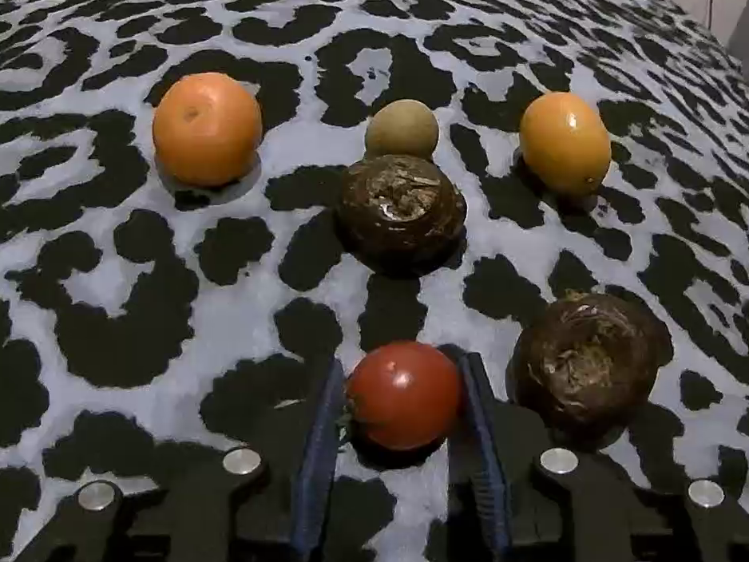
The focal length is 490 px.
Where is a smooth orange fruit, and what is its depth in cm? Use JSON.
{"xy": [562, 132], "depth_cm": 18.0}
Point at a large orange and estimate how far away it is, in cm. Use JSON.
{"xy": [207, 124], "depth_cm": 14.6}
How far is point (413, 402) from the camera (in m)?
0.108
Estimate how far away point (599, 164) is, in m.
0.182
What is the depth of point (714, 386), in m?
0.147
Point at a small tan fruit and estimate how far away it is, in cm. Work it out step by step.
Pixel: (402, 128)
Opposite edges: (367, 127), (438, 129)
Size in the image = √((438 - 367)² + (129 - 127)²) = 71 px
Real size ≈ 2.6 cm
Depth = focal length × real size / size in the image = 490 × 2.6 / 71 = 17.9 cm
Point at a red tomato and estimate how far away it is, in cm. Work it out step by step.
Pixel: (406, 391)
Opposite edges: (352, 408), (459, 382)
Size in the image = √((459 - 352)² + (408 - 382)²) = 110 px
Real size ≈ 2.6 cm
Depth = focal length × real size / size in the image = 490 × 2.6 / 110 = 11.6 cm
